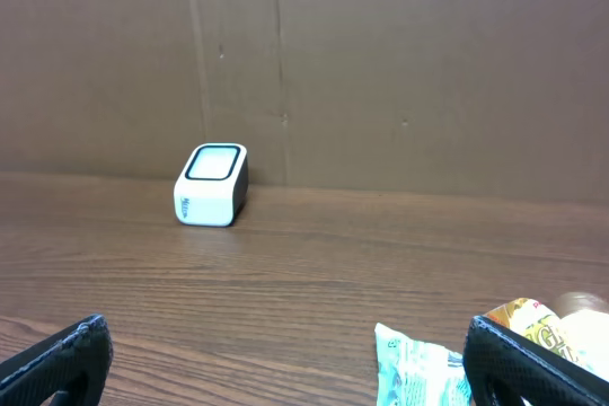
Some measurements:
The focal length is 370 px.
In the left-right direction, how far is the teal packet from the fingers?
right 9.7 cm

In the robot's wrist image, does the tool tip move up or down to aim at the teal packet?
down

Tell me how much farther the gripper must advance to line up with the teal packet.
about 11.2 cm

